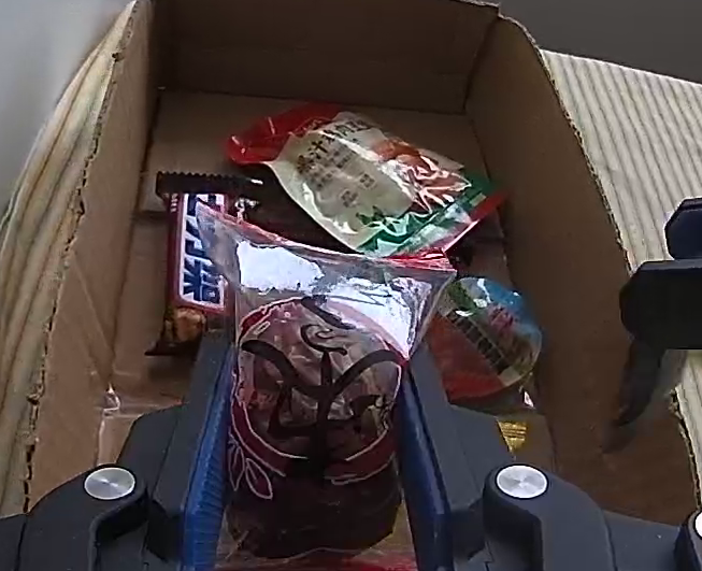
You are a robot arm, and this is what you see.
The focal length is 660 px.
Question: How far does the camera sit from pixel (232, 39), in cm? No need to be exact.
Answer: 28 cm

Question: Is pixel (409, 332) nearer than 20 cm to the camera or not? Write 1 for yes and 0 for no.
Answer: 1

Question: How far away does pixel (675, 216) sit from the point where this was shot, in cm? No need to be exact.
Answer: 15 cm

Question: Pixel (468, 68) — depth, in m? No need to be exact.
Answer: 0.30 m

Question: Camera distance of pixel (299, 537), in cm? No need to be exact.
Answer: 11 cm

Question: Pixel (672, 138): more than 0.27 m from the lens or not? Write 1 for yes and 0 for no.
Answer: 1

